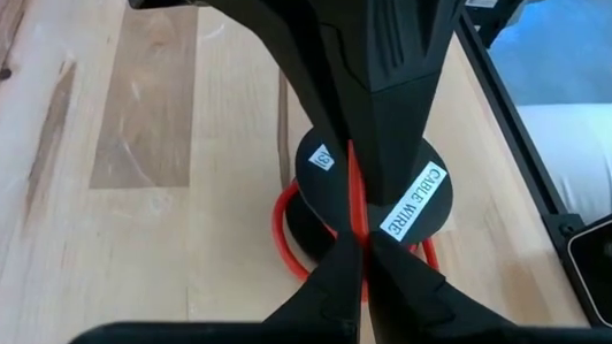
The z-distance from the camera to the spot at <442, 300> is 6.2cm.
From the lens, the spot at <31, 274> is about 14.8cm away.
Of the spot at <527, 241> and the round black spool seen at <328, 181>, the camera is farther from the spot at <527, 241>.
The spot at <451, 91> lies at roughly 24.0cm from the camera.
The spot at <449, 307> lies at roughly 6.0cm from the camera.
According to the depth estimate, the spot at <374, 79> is 8.7cm from the camera.
